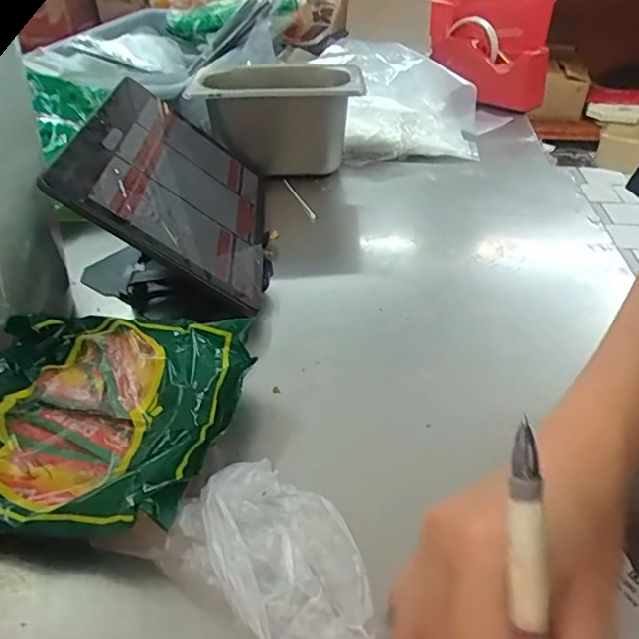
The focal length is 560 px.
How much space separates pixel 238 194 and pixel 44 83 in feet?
0.88

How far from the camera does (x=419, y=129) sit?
670 mm

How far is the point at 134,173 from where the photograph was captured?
0.41 meters

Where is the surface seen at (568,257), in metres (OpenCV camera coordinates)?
(0.304, -0.076, 0.686)

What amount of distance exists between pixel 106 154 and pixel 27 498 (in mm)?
245

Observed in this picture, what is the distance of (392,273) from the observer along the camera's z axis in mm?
579

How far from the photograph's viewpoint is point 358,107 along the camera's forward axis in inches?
26.04

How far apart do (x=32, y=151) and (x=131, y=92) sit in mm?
166

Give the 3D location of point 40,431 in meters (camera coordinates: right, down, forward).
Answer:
(-0.149, 0.059, 0.299)

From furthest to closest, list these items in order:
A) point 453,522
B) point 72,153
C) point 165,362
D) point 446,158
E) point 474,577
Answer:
point 446,158
point 72,153
point 165,362
point 453,522
point 474,577

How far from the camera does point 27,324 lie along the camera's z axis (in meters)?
0.34

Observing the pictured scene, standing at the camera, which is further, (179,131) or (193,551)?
(179,131)

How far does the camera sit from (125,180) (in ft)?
1.30

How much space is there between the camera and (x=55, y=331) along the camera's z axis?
1.135 feet

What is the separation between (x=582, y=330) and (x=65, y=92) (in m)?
0.65

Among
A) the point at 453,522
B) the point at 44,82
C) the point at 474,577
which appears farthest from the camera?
the point at 44,82

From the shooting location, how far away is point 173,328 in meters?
0.36

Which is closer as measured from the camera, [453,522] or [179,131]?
[453,522]

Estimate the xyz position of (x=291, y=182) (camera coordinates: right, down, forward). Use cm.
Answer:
(-3.0, -14.8, 60.6)

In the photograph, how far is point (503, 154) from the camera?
69.8 cm

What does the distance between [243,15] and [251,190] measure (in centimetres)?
31.0

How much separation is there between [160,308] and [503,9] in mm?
843

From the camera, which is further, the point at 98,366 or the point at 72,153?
the point at 72,153
